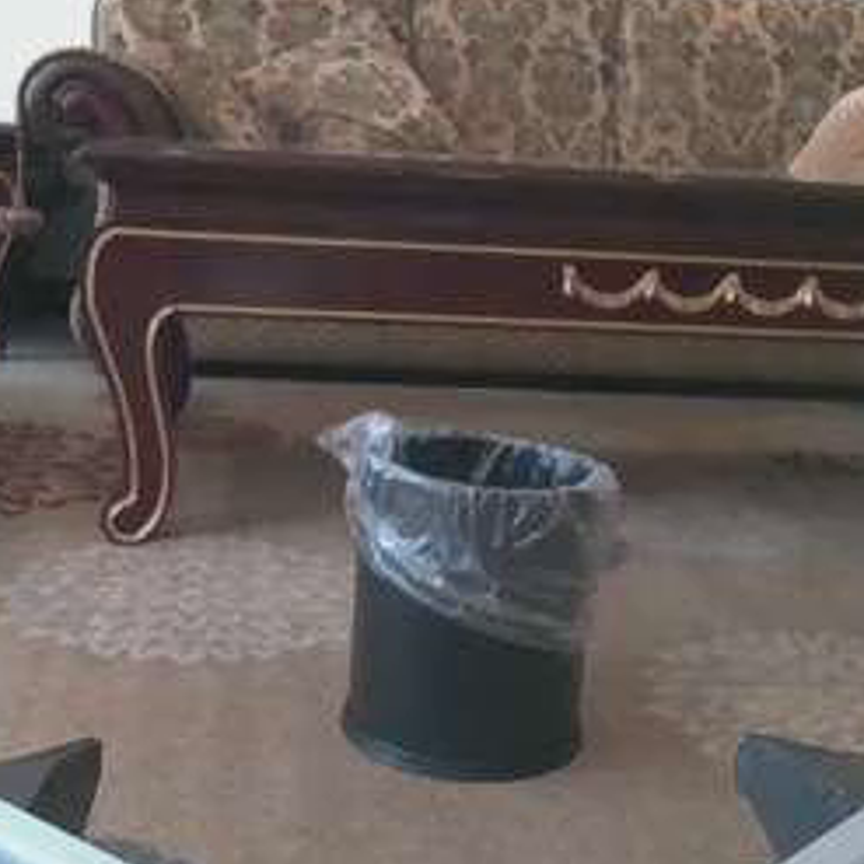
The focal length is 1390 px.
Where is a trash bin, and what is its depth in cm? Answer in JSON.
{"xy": [480, 533], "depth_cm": 114.9}
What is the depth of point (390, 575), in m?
1.191
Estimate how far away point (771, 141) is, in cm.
349.9
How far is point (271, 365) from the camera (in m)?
2.951
